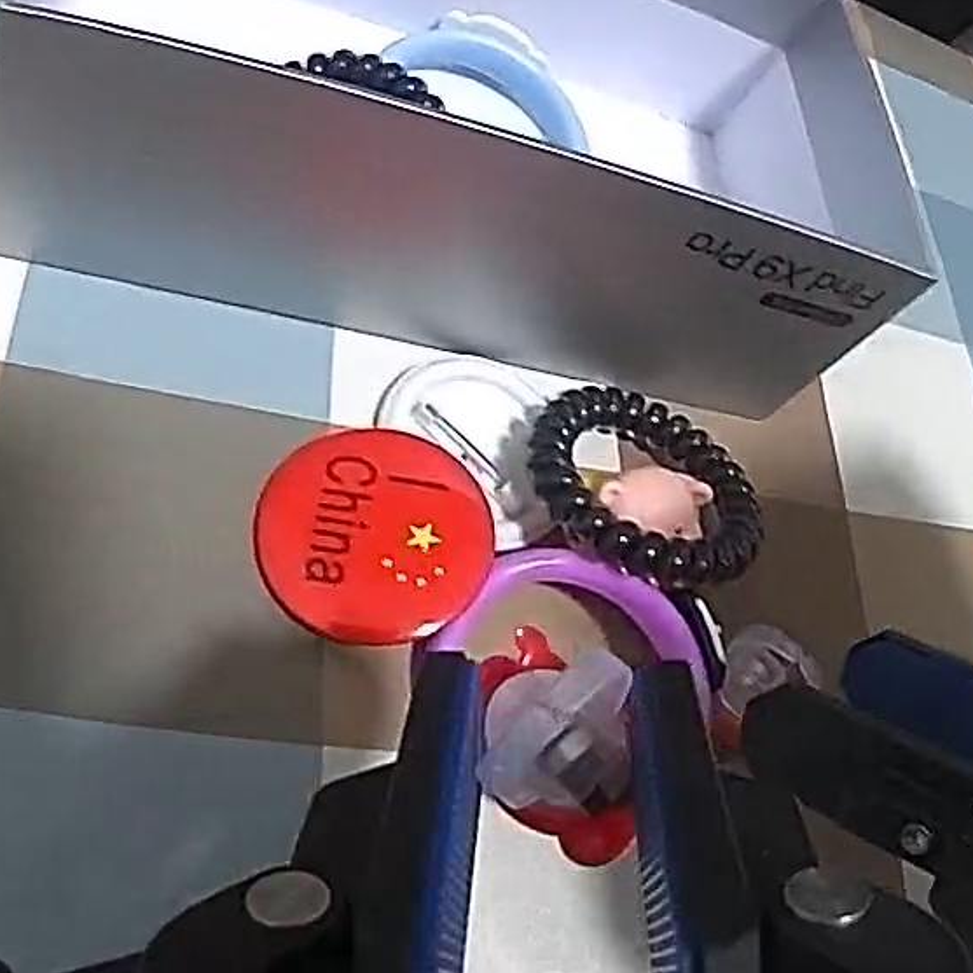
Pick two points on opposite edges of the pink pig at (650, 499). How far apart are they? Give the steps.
True size ≈ 2.1 cm
Edges: (602, 483), (702, 517)
Apparent size = √((702 - 602)² + (517 - 483)²) = 106 px
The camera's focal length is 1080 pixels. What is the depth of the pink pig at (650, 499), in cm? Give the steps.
Depth = focal length · true size / apparent size = 1080 · 2.1 / 106 = 21.4 cm
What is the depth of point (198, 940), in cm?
7.1
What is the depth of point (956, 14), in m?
0.54
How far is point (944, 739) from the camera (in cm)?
18.7
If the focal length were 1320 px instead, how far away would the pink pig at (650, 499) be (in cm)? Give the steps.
Depth = focal length · true size / apparent size = 1320 · 2.1 / 106 = 26.2 cm
